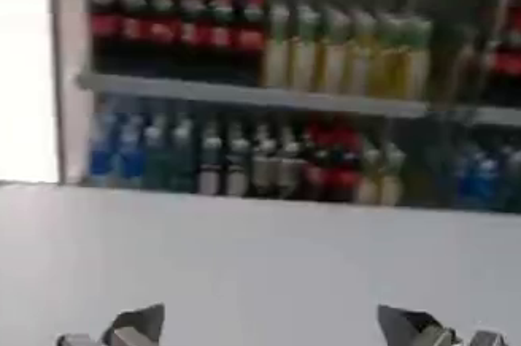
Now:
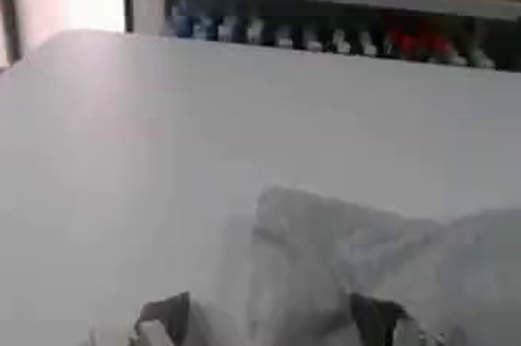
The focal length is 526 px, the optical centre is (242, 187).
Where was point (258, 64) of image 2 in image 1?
[188, 231]
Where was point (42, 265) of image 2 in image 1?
out of view
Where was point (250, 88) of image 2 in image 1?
[182, 263]
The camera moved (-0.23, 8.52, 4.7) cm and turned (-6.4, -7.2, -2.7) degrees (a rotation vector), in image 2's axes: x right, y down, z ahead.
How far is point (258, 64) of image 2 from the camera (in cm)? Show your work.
Match in image 1: (188, 231)
Lens distortion: small
With the camera's turn undone = (188, 231) rotated by (6.4, 7.2, 2.7) degrees = (254, 171)
Shift in y = 171 − 64 = 107 px
Pixels from centre = 171 − 187 = -16 px
Depth = (focal length × move down − pixels from centre × move ahead) / shift = (526 × 8.52 − (-16) × 4.7) / 107 = (4481.52 − (-75.2)) / 107 = 4556.72 / 107 = 42.6 cm
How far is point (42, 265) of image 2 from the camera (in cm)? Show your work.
Match in image 1: out of view, so can't triangulate
Estimated depth ≈ 22.7 cm
